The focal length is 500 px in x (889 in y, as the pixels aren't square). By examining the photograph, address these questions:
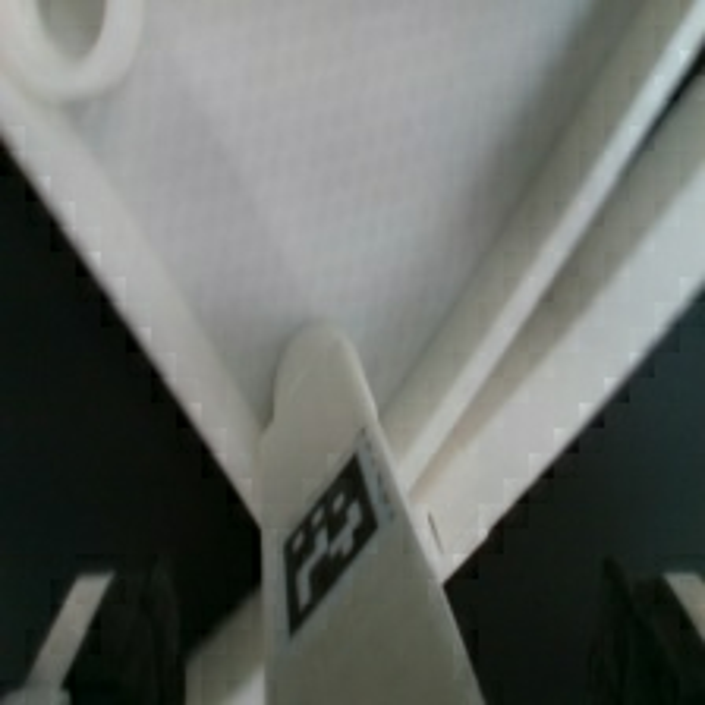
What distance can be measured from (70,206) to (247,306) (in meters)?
0.055

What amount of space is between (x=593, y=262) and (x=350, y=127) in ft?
0.276

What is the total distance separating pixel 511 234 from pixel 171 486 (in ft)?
0.428

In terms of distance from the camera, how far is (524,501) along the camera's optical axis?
0.669ft

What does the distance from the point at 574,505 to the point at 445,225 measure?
91 millimetres

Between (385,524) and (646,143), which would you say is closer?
(385,524)

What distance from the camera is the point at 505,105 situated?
0.573ft

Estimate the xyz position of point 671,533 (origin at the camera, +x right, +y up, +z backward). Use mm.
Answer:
(139, -46, -220)

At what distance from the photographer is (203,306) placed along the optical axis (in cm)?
16.9

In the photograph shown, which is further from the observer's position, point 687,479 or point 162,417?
point 687,479

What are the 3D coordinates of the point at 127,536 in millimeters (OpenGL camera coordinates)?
(-82, -38, -179)

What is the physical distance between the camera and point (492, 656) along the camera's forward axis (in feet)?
0.701

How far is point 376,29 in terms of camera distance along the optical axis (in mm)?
164

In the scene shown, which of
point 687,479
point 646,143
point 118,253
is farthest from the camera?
point 687,479

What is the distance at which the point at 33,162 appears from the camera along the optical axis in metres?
0.132

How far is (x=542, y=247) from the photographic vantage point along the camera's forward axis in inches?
6.18

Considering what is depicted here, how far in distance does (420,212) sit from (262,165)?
0.181 feet

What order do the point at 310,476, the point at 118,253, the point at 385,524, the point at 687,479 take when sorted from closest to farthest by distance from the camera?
the point at 385,524, the point at 310,476, the point at 118,253, the point at 687,479

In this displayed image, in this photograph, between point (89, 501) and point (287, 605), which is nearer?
point (287, 605)

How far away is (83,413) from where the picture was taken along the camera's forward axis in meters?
0.169

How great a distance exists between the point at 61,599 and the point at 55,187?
0.297ft

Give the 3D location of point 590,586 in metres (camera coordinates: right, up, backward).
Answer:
(0.101, -0.059, -0.217)

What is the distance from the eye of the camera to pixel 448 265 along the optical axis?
181 millimetres
